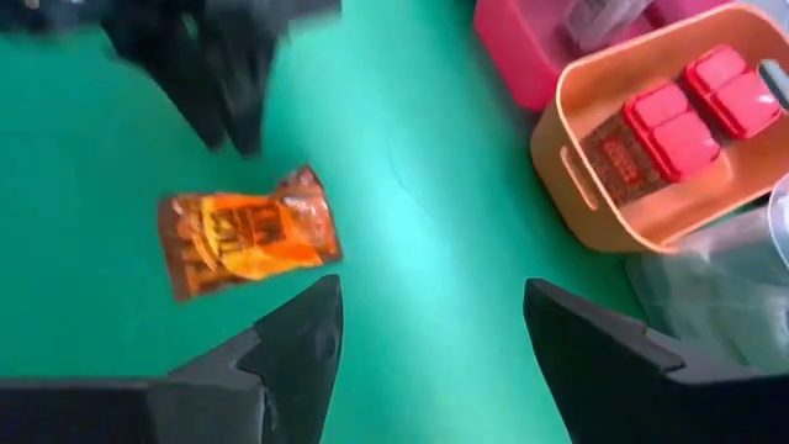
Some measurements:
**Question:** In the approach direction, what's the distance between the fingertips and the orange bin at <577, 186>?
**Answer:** Approx. 18.2 cm.

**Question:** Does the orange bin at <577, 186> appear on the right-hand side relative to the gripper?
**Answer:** Yes.

